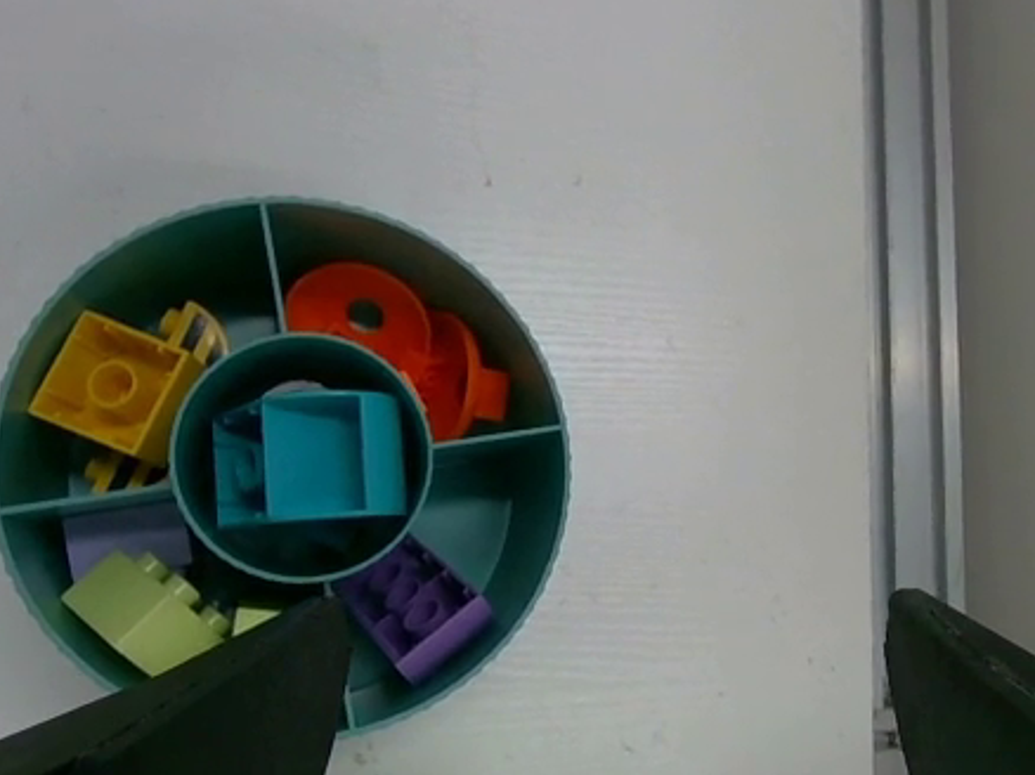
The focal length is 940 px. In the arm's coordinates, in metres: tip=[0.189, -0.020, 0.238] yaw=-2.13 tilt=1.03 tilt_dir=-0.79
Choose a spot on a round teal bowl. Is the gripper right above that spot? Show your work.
Round teal bowl: pixel (487, 492)
Going straight down, the gripper lands at: (473, 608)
Error right in the picture ≈ 0.015 m
Error up in the picture ≈ 0.040 m
Picture right, in the arm's axes = (cos(yaw), sin(yaw)) = (cos(-2.13), sin(-2.13)) = (-0.531, -0.848)
Picture up, in the arm's axes = (-sin(yaw), cos(yaw)) = (0.848, -0.531)
Move = error right * picture right + error up * picture up = 0.015 * (-0.531, -0.848) + 0.040 * (0.848, -0.531) = (0.026, -0.034) m
New position = tip + move = (0.189, -0.020) + (0.026, -0.034) = (0.215, -0.054) m
Length of the move = sqrt(0.026^2 + (-0.034)^2) = 0.043 m
Lined up (within 0.02 m)? 0.043 >= 0.02, so no
